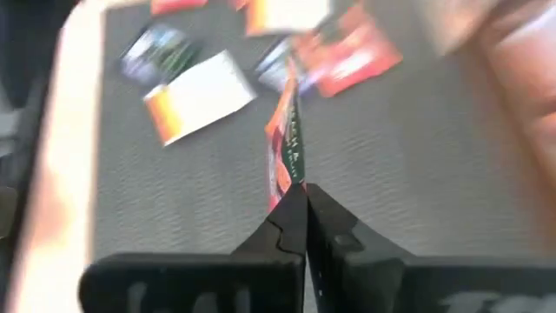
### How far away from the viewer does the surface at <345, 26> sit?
29.1 centimeters.

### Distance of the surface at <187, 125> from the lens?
26.9 centimeters.

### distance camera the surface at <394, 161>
23.9 centimeters.

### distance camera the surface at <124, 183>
25.4 centimeters.

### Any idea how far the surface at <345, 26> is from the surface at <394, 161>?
15.0 centimeters.

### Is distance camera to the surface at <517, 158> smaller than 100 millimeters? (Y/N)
N.

